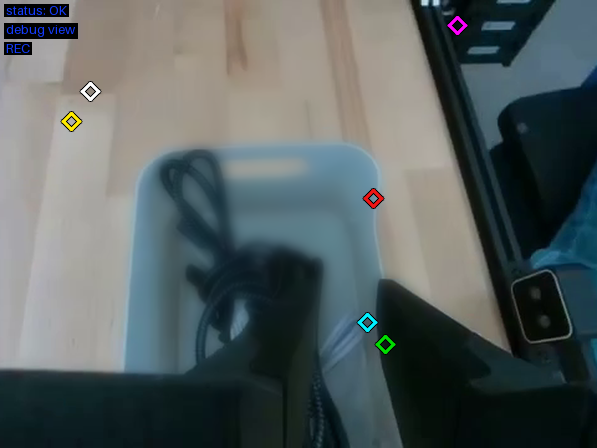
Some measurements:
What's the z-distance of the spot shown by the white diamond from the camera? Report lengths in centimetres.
roughly 35.4 centimeters
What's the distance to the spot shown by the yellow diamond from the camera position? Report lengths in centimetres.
roughly 33.9 centimeters
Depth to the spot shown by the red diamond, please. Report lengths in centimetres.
roughly 24.0 centimeters
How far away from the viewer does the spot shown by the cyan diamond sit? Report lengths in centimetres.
roughly 26.4 centimeters
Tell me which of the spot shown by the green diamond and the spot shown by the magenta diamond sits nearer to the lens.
the spot shown by the green diamond
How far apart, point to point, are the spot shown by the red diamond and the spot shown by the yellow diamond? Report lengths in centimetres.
roughly 26.5 centimeters
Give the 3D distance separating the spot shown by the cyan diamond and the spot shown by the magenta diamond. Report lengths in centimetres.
roughly 47.7 centimeters
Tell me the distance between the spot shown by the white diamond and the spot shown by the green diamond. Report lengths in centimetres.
roughly 35.9 centimeters
